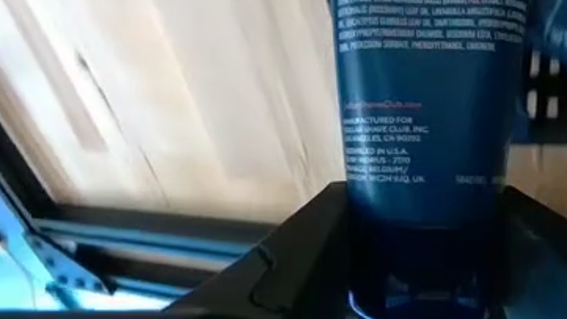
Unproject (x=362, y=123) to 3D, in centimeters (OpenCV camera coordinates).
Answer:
(1.4, -0.6, 8.7)

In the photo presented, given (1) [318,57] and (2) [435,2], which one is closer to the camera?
(2) [435,2]

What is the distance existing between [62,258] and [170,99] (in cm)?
19.7

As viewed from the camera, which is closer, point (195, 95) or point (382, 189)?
point (382, 189)

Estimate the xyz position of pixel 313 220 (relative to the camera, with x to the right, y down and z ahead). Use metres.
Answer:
(0.005, 0.010, 0.086)

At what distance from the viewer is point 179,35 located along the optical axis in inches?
10.69

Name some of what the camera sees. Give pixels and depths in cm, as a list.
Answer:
- dark blue tube (427, 62): 8.1 cm

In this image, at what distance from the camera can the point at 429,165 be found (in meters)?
0.09

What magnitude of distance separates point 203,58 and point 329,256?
212 mm

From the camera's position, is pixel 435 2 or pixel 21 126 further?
pixel 21 126

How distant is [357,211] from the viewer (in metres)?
0.09

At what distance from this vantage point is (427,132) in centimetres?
8.4

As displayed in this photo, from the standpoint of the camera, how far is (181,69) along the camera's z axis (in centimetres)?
28.5

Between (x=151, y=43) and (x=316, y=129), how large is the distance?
0.10 metres

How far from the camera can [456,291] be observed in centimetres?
8.9

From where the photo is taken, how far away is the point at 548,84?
0.520ft

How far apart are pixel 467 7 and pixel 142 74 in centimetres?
25.0

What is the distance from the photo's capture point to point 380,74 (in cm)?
8.3
